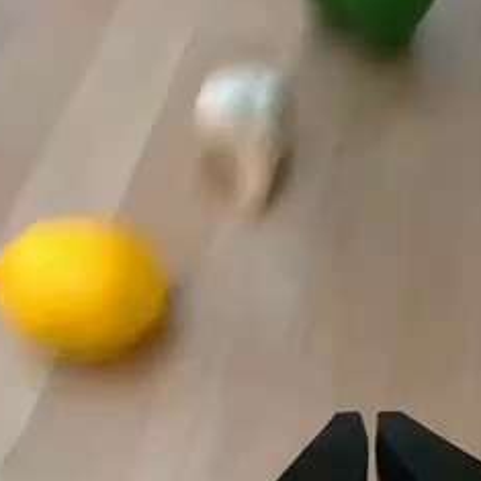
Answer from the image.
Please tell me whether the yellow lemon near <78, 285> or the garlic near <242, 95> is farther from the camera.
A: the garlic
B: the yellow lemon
A
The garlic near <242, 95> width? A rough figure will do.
4 cm
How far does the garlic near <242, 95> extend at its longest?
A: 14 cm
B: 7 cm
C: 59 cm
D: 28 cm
B
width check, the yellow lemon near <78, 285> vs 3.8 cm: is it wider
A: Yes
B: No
A
